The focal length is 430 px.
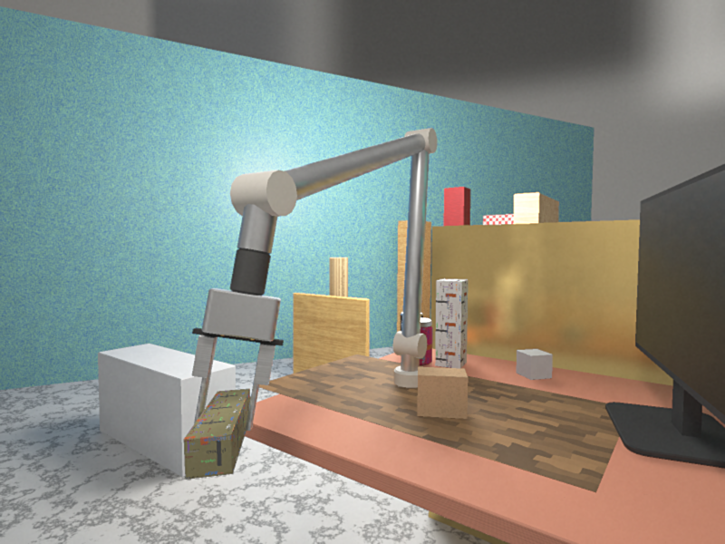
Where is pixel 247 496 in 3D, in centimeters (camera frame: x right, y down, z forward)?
(-43.9, 85.8, 163.7)

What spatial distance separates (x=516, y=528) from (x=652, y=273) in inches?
23.34

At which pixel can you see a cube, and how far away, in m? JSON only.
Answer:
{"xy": [534, 364], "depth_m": 1.007}

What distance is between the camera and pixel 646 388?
95.0 cm

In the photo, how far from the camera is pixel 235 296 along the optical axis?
49.2 centimetres

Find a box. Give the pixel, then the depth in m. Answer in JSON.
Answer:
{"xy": [442, 393], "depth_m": 0.773}

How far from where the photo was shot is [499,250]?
1.331m

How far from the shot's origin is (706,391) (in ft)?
1.873

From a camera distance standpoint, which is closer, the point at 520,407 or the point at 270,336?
the point at 270,336

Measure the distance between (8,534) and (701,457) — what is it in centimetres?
193.1

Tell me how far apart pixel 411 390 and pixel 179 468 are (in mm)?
1333

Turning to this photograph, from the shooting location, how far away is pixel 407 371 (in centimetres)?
94.8

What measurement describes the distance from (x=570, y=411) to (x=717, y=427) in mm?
221

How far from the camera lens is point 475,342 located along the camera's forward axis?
1389 millimetres

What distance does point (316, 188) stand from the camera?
1.947 feet

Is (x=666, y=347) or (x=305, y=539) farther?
(x=305, y=539)

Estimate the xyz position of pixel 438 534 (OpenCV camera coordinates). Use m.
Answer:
(0.252, 0.872, 1.423)

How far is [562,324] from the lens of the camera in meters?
1.232

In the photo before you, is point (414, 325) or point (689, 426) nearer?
point (689, 426)
